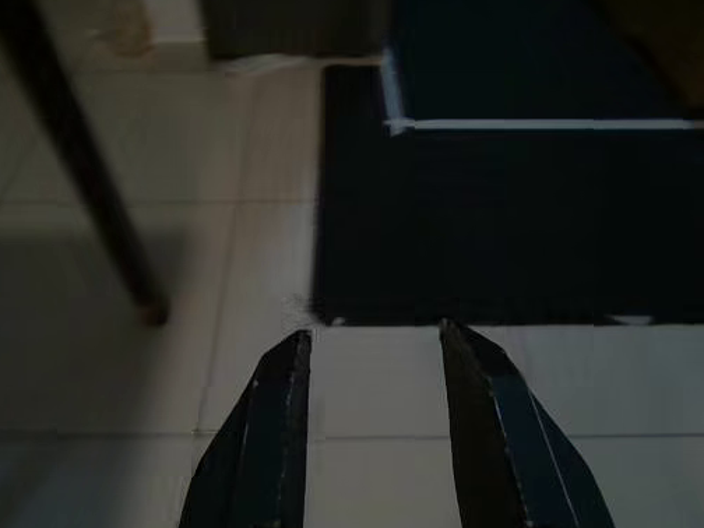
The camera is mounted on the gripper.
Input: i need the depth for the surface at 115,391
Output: Approx. 0.863 meters.
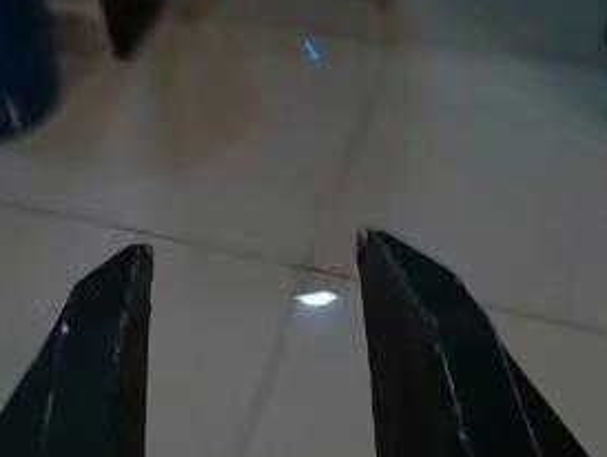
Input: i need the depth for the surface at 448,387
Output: Approx. 0.081 meters.
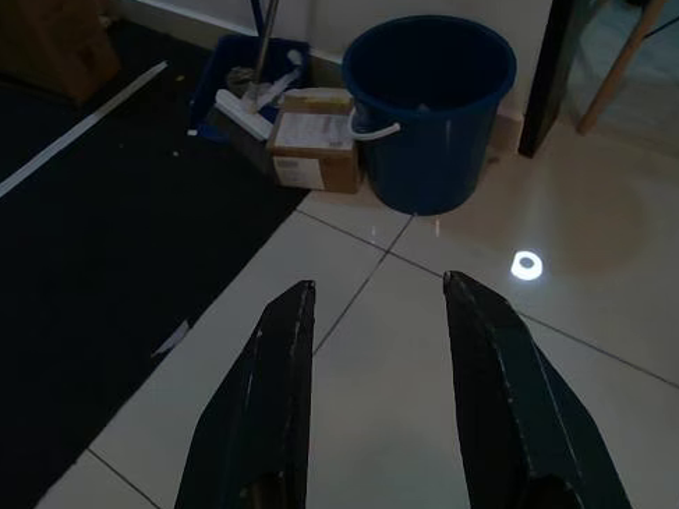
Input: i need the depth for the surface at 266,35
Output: Approx. 1.055 meters.
